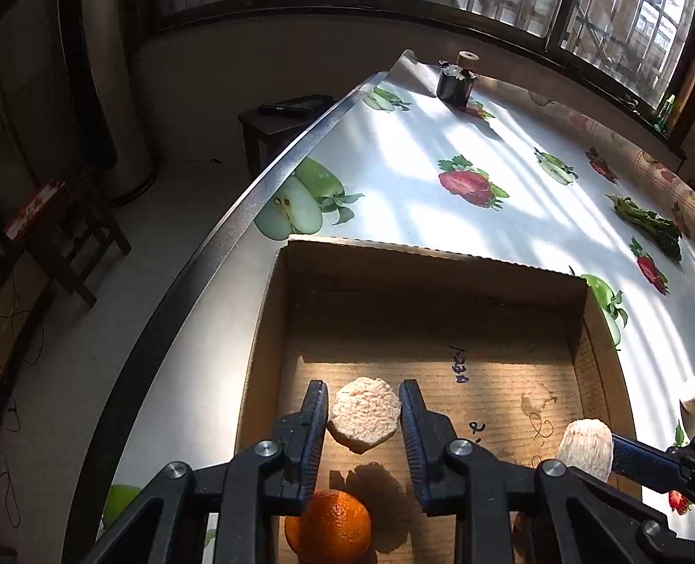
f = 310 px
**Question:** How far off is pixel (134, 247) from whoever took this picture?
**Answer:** 1.192 m

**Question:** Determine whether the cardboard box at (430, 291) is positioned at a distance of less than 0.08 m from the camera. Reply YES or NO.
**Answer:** NO

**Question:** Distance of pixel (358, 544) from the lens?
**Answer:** 0.086 m

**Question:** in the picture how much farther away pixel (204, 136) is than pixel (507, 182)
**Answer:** 1.130 m

